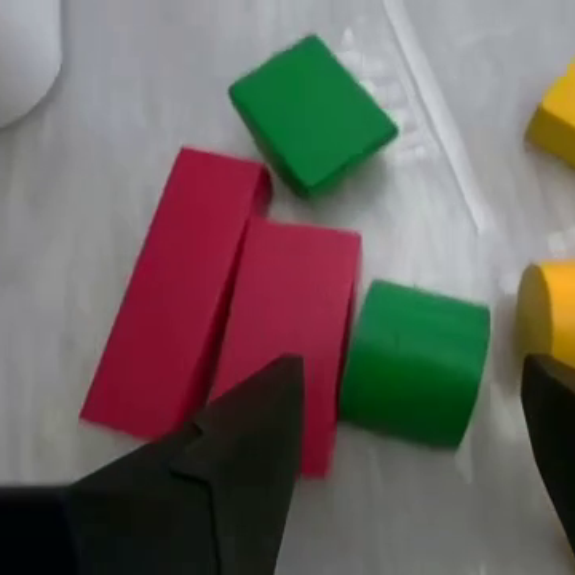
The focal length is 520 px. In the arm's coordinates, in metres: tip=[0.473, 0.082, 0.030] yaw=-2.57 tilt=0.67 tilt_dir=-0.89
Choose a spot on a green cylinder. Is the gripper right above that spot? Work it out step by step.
Green cylinder: pixel (414, 360)
Spot straight below the gripper: (410, 378)
Gap right in the picture ≈ 0.000 m
Gap up in the picture ≈ 0.004 m
Picture right, in the arm's axes = (cos(yaw), sin(yaw)) = (cos(-2.57), sin(-2.57)) = (-0.841, -0.541)
Picture up, in the arm's axes = (-sin(yaw), cos(yaw)) = (0.541, -0.841)
Move = gap right × picture right + gap up × picture up = 0.000 × (-0.841, -0.541) + 0.004 × (0.541, -0.841) = (0.002, -0.003) m
Target = tip + move = (0.473, 0.082) + (0.002, -0.003) = (0.475, 0.079) m
Length of the move = √(0.002² + (-0.003)²) = 0.004 m
Lined up (within 0.02 m)? 0.004 < 0.02, so yes
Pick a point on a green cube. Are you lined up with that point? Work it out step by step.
Green cube: pixel (312, 111)
Spot straight below the gripper: (410, 378)
Gap right in the picture ≈ -0.025 m
Gap up in the picture ≈ 0.068 m
Picture right, in the arm's axes = (cos(yaw), sin(yaw)) = (cos(-2.57), sin(-2.57)) = (-0.841, -0.541)
Picture up, in the arm's axes = (-sin(yaw), cos(yaw)) = (0.541, -0.841)
Move = gap right × picture right + gap up × picture up = -0.025 × (-0.841, -0.541) + 0.068 × (0.541, -0.841) = (0.058, -0.044) m
Target = tip + move = (0.473, 0.082) + (0.058, -0.044) = (0.531, 0.038) m
Length of the move = √(0.058² + (-0.044)²) = 0.073 m
Lined up (within 0.02 m)? 0.073 ≥ 0.02, so no
